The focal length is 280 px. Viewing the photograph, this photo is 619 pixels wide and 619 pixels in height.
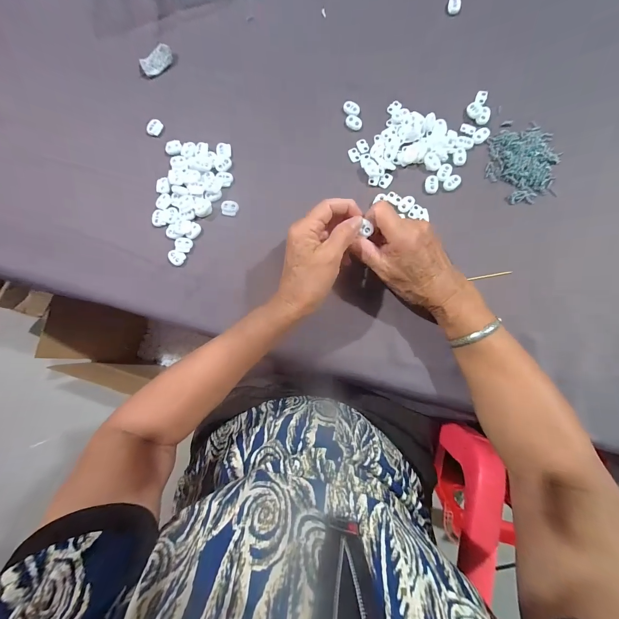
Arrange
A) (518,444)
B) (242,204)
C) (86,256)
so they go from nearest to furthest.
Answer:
(518,444), (242,204), (86,256)

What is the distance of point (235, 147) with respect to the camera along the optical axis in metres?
0.442

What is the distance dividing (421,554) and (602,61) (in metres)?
0.673

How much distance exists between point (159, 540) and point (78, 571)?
4.7cm

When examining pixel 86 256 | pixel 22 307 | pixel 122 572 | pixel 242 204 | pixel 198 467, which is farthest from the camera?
pixel 86 256

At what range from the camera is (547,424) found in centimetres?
25.7

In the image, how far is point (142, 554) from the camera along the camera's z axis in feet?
0.609

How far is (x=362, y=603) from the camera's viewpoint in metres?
0.177

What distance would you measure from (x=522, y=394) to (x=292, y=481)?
0.233 m

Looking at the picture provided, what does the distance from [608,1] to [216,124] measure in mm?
572

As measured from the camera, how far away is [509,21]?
1.519 feet

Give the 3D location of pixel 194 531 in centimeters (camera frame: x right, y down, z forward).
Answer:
(-8.6, 16.7, 20.9)

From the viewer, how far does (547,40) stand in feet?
1.450

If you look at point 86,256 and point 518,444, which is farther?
point 86,256

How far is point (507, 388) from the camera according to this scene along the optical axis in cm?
27.2

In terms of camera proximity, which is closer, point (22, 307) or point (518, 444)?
point (518, 444)

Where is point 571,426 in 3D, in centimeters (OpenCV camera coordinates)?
(24.5, 10.9, 26.0)

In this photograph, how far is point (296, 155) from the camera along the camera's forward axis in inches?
19.11

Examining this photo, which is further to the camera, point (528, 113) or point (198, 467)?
point (528, 113)

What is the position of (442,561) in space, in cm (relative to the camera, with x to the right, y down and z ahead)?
(10.7, 20.3, 22.4)

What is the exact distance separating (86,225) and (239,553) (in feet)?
3.355

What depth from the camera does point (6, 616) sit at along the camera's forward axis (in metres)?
0.145

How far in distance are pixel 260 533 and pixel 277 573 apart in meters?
0.028
